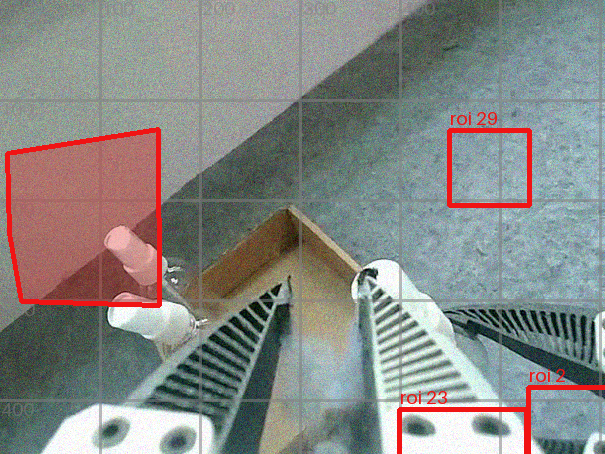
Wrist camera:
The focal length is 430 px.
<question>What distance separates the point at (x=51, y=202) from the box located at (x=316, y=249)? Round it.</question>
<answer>26 centimeters</answer>
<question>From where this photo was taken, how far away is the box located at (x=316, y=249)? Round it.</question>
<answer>I'd estimate 37 centimeters.</answer>
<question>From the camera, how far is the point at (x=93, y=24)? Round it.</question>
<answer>The point at (x=93, y=24) sits about 36 centimeters away.</answer>
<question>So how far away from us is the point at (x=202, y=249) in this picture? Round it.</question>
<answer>The camera is 43 centimeters from the point at (x=202, y=249).</answer>
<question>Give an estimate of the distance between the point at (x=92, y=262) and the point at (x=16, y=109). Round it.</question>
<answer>It's about 18 centimeters.</answer>
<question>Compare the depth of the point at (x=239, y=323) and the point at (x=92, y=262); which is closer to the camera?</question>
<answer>Pretty sure it's the point at (x=239, y=323).</answer>
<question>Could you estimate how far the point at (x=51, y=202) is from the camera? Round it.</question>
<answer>Maybe 42 centimeters.</answer>
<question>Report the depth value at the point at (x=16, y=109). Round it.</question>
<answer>Roughly 36 centimeters from the viewpoint.</answer>
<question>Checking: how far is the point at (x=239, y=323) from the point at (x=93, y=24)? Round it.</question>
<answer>approx 35 centimeters</answer>
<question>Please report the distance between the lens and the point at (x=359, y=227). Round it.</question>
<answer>Roughly 39 centimeters.</answer>
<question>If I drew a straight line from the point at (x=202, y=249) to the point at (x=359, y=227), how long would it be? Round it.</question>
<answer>That's roughly 16 centimeters.</answer>
